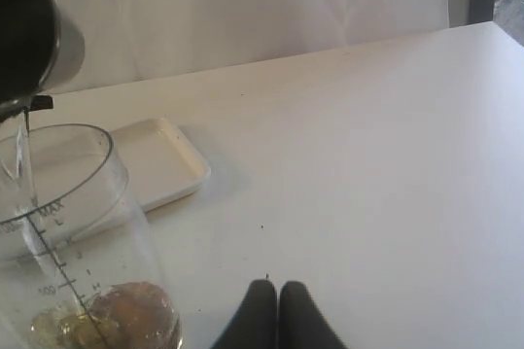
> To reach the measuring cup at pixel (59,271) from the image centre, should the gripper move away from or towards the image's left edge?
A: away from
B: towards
B
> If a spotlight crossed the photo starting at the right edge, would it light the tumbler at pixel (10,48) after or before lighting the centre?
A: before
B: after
B
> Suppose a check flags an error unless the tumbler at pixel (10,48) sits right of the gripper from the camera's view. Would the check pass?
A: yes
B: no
B
